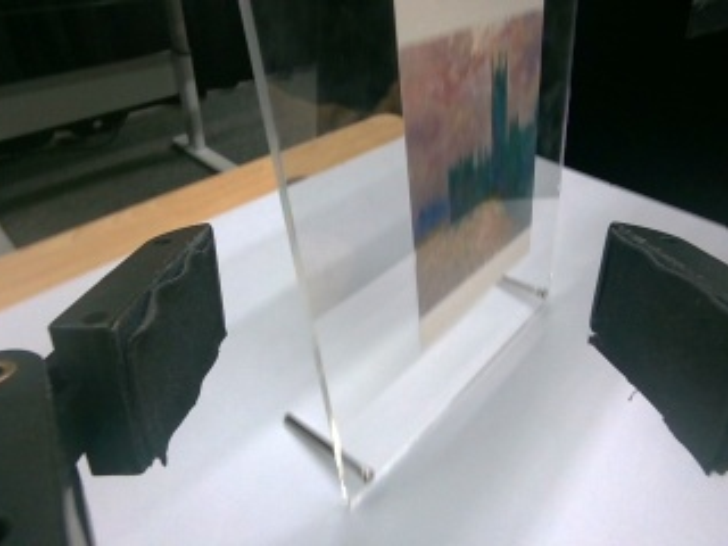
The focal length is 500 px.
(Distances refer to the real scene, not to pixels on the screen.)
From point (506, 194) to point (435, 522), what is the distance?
0.193 meters

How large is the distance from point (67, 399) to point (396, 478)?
24.7 cm

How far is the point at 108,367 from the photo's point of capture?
0.227ft

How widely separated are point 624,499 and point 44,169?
2135mm

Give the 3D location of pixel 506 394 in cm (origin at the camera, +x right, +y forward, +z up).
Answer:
(9.7, 33.5, -8.3)

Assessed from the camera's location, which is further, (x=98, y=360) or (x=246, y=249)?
(x=246, y=249)

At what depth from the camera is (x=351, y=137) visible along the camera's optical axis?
0.195 meters

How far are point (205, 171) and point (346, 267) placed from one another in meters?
1.835

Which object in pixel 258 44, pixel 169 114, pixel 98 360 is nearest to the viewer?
pixel 98 360

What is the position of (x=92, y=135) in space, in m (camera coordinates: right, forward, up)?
(-1.127, 2.065, 0.571)

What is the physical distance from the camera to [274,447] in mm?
296

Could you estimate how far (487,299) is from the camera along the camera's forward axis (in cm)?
41.2

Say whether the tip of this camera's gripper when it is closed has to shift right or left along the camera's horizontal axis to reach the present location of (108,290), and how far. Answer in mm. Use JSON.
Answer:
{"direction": "left", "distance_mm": 47}

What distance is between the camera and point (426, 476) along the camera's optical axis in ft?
0.939

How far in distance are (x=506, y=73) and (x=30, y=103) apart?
1708 millimetres

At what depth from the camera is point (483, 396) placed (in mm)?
333

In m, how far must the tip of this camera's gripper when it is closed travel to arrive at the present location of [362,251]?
0.112

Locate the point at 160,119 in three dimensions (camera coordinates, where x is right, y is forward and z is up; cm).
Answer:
(-93.1, 227.5, 70.3)

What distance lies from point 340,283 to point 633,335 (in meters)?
0.139

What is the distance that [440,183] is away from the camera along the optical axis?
0.815 feet

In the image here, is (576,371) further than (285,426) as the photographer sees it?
Yes

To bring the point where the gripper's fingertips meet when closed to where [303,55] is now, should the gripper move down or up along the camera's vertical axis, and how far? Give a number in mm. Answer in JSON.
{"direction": "up", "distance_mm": 69}

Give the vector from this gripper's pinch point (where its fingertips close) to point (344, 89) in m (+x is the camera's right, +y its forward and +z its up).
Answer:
(-0.014, 0.078, 0.064)

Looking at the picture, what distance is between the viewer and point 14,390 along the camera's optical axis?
2.47 inches

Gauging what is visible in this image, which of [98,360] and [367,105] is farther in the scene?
[367,105]

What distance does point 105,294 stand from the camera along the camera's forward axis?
75 mm

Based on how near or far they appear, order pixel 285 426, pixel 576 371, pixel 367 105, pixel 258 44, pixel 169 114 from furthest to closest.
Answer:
pixel 169 114 > pixel 576 371 > pixel 285 426 > pixel 367 105 > pixel 258 44
